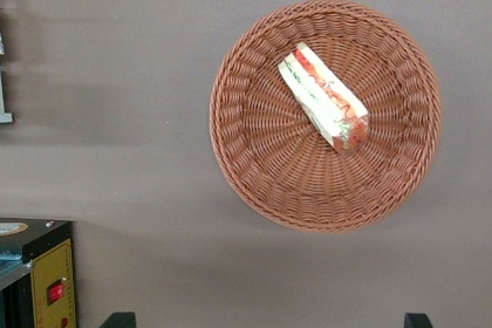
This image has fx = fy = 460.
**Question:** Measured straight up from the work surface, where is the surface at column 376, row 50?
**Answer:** 0.8 inches

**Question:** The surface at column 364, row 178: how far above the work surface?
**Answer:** 0.6 inches

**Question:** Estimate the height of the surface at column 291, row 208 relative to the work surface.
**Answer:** 1.4 inches

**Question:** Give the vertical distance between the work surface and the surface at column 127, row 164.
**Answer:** 0.0 inches

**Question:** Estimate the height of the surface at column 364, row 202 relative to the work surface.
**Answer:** 1.4 inches

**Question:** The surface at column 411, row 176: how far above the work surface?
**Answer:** 2.0 inches

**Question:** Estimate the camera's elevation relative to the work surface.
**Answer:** 25.0 inches

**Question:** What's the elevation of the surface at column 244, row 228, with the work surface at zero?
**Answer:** 0.0 inches

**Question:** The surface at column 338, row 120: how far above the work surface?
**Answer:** 4.8 inches

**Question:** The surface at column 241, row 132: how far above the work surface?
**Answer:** 0.8 inches

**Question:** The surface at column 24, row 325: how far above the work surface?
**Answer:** 5.0 inches

